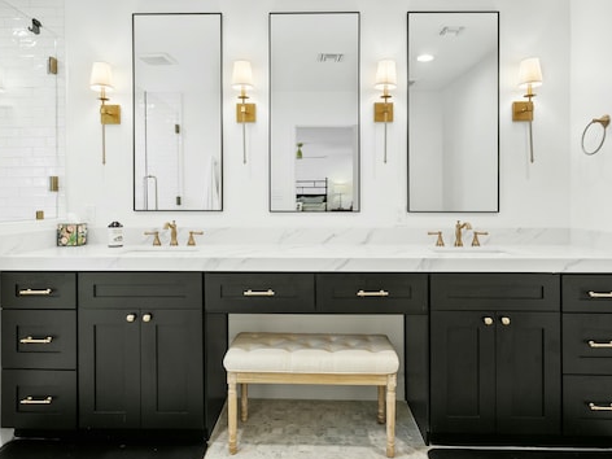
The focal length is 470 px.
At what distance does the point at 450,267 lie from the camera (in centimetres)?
214

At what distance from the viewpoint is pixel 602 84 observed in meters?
2.47

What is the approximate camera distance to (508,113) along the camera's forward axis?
2.81 meters

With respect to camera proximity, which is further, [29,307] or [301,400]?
[301,400]

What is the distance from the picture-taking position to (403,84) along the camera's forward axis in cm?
279

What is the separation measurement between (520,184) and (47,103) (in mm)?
2830

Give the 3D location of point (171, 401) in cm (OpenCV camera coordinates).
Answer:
(-62, 79, 214)

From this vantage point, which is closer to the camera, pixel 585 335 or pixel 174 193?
pixel 585 335

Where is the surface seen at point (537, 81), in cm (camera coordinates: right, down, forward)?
(130, -83, 269)

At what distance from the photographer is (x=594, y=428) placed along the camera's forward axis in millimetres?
2117

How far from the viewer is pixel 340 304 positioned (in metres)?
2.15

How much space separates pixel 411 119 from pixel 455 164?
365 mm

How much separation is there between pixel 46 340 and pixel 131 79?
1568 millimetres

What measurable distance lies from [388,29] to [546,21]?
917 mm

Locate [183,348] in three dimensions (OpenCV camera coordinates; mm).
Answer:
(-564, 546, 2140)

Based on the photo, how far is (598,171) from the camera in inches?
99.0

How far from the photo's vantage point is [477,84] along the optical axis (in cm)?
278

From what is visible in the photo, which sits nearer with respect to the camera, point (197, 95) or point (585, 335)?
point (585, 335)

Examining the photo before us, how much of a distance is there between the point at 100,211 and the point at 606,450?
2.91 m

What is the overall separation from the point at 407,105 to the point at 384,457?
6.20ft

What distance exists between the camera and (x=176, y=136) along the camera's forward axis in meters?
2.77
